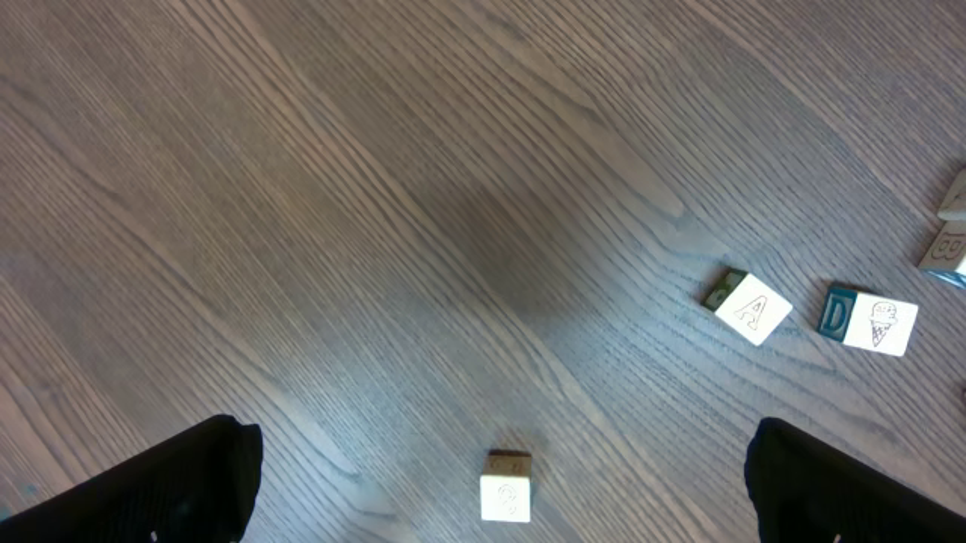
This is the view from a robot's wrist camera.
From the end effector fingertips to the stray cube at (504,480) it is 22.7 cm.
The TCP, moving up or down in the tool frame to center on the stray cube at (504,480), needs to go 17.5 cm down.
